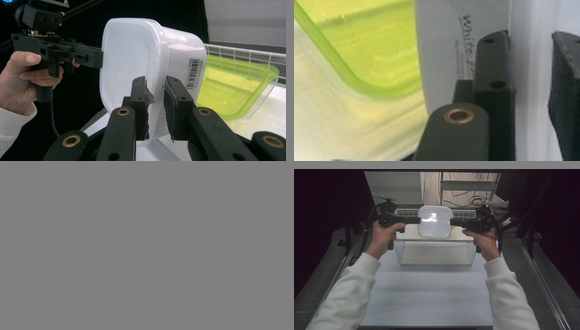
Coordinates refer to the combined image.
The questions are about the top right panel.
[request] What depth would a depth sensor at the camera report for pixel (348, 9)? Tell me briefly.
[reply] About 28.3 centimeters from the camera.
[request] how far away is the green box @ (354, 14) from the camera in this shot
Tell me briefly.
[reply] It's roughly 28.4 centimeters from the lens.
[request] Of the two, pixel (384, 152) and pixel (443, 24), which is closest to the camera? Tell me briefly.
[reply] Going with pixel (443, 24).
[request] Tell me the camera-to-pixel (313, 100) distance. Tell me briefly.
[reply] Estimated at 23.5 centimeters.
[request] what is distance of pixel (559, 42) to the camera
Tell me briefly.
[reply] Estimated at 9.9 centimeters.
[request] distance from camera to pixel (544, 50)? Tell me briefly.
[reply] I'd estimate 10.8 centimeters.
